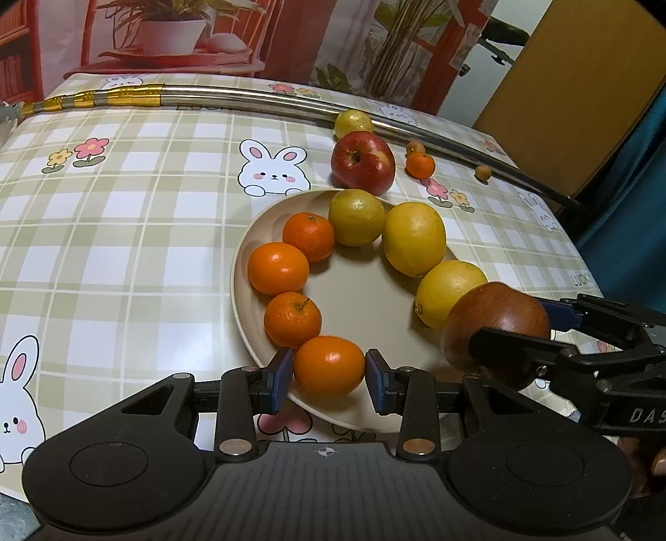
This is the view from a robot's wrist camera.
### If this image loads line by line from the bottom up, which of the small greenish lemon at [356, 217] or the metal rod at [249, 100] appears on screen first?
The small greenish lemon.

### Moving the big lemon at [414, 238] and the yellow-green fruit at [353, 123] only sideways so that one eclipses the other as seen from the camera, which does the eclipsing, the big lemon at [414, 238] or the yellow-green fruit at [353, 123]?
The big lemon.

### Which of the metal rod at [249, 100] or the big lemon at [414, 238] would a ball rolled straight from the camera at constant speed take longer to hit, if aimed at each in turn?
The metal rod.

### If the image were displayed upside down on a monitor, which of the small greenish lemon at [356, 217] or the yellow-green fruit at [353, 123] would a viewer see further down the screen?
The yellow-green fruit.

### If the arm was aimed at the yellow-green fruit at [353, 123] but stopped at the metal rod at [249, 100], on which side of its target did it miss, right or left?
Left.

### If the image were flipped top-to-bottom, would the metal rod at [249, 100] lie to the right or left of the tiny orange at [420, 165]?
Left.

